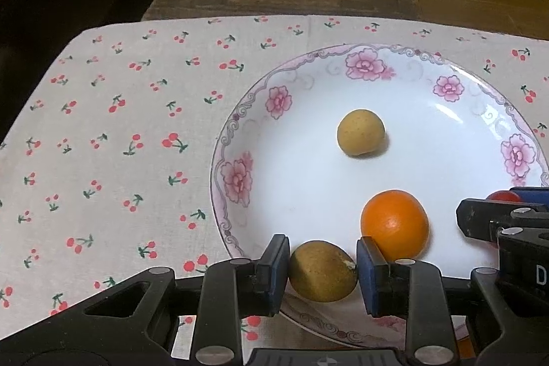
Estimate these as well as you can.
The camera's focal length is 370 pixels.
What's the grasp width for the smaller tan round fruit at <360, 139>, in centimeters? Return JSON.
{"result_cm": 2.7}
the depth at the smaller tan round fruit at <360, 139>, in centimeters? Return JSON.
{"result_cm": 20.7}
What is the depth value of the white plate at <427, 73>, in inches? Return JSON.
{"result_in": 9.4}
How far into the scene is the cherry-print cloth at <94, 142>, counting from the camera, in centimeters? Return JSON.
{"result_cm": 22.5}
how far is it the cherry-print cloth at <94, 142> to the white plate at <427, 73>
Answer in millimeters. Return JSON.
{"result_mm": 235}
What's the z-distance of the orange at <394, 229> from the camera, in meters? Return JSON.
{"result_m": 0.168}
